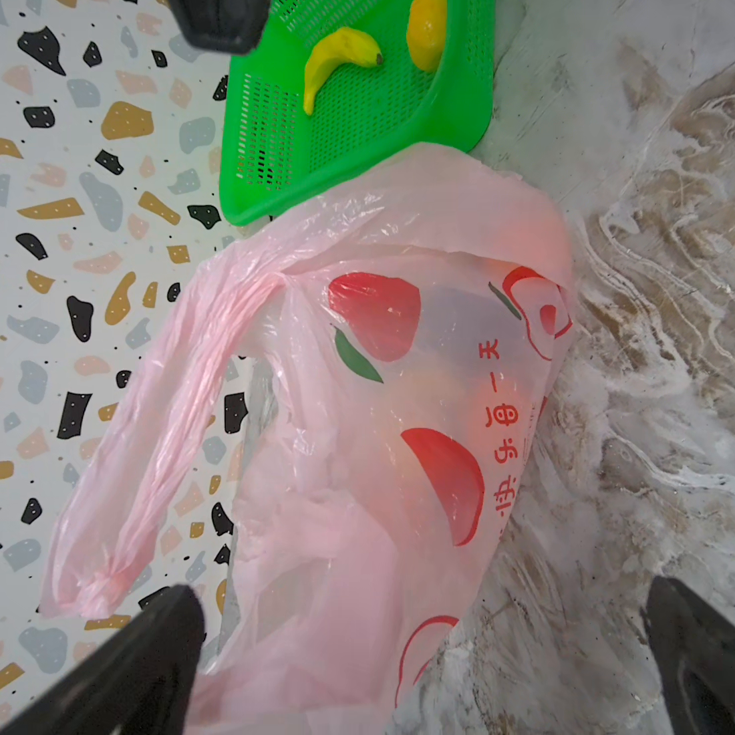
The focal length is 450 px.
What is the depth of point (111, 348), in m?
0.561
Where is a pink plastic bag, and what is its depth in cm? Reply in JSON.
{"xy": [391, 293], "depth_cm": 24.3}
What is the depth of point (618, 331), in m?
0.309
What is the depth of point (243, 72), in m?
0.560
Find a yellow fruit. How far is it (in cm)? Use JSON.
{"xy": [347, 45], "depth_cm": 50.3}
